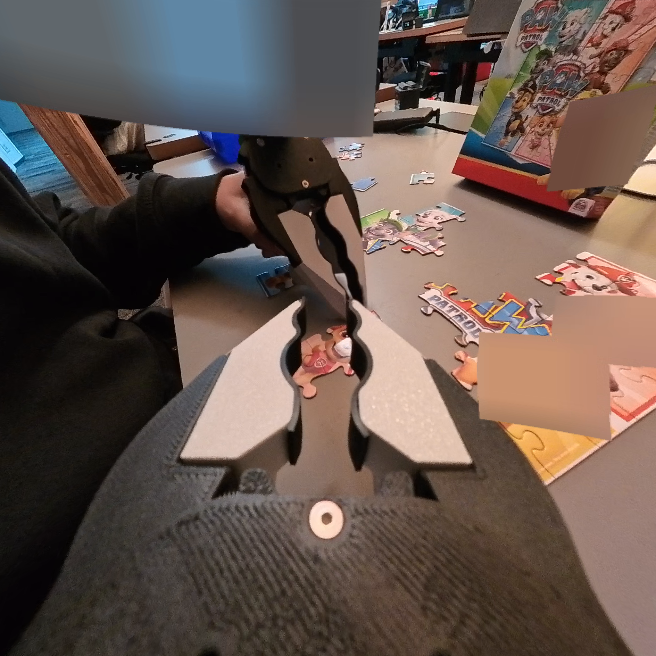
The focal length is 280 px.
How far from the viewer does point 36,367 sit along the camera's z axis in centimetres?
18.3

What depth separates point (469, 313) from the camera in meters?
0.234

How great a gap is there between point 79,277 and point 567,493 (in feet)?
1.181

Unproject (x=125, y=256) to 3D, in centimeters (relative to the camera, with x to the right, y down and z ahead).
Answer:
(-20.9, -7.4, 28.8)

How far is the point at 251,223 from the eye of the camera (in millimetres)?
243

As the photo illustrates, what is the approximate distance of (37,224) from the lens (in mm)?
224

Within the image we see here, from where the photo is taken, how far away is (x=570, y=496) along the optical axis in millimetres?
143

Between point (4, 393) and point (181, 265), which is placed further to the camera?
point (181, 265)

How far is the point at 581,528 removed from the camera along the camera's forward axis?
5.30 inches

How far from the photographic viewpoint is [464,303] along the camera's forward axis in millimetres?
243

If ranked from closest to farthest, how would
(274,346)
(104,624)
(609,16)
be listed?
(104,624) → (274,346) → (609,16)

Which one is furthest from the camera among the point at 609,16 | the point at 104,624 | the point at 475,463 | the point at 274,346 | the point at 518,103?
the point at 518,103

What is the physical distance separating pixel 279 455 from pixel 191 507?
22 millimetres

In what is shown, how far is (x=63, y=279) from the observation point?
21.4 cm

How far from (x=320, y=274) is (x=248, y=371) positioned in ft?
0.489

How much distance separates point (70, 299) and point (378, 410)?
265mm

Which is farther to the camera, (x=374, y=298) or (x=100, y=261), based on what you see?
(x=100, y=261)

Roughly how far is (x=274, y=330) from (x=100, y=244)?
0.284 metres

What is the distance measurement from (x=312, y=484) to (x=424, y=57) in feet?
10.004

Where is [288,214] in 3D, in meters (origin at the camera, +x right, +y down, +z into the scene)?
(-0.030, -0.089, 0.217)

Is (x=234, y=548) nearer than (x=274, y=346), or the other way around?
(x=234, y=548)

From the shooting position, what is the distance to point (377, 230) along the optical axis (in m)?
0.345

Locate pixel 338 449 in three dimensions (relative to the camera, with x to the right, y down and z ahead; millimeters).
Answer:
(7, 75, 174)
